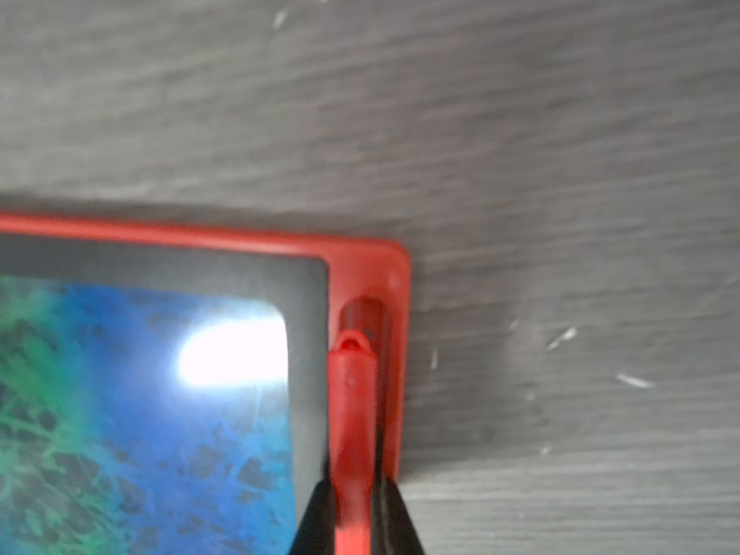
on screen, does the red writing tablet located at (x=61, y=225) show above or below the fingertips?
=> above
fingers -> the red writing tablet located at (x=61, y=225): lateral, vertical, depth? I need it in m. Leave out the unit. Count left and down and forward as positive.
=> 0.061, -0.061, 0.010
